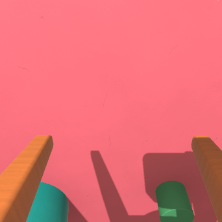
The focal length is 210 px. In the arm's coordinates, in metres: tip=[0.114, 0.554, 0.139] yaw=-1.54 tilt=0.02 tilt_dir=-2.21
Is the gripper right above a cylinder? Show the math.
Cylinder: at (174, 204)
Spot straight below the gripper: (120, 92)
Offset right in the picture ≈ 0.044 m
Offset up in the picture ≈ -0.092 m
Picture right, in the arm's axes = (cos(yaw), sin(yaw)) = (cos(-1.54), sin(-1.54)) = (0.031, -1.000)
Picture up, in the arm's axes = (-sin(yaw), cos(yaw)) = (1.000, 0.031)
Move = offset right * picture right + offset up * picture up = 0.044 * (0.031, -1.000) + (-0.092) * (1.000, 0.031) = (-0.091, -0.047) m
Target = tip + move = (0.114, 0.554) + (-0.091, -0.047) = (0.023, 0.507) m
Length of the move = sqrt((-0.091)^2 + (-0.047)^2) = 0.102 m
Lined up (within 0.02 m)? 0.102 >= 0.02, so no
